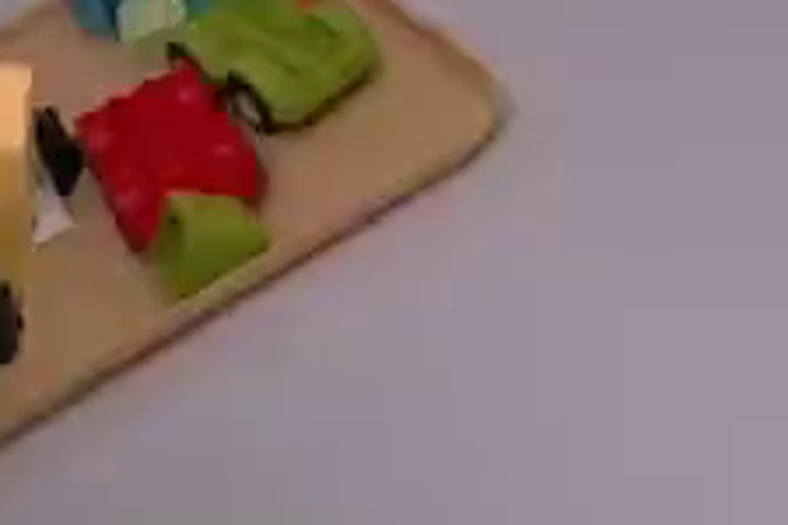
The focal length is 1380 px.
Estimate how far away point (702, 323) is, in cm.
43.6
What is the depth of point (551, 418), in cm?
42.8
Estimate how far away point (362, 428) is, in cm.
44.9
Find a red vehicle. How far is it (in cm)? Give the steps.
Location: (155, 141)
Opposite edges: (101, 191), (236, 124)
Apparent size = sqrt((236 - 101)**2 + (191 - 124)**2) = 151 px
Physical size ~ 6.0 cm
Distance = focal length * physical size / apparent size = 1380 * 6.0 / 151 = 54.8 cm
